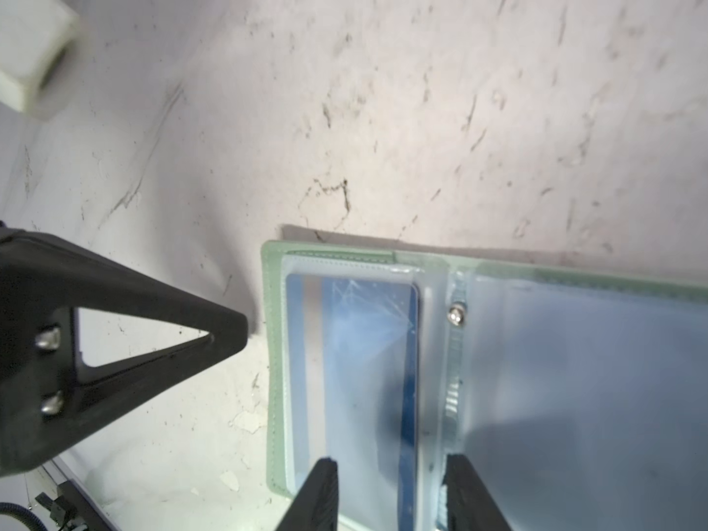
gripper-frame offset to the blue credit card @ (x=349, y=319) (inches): 0.6 left; 0.9 up; 1.6 forward
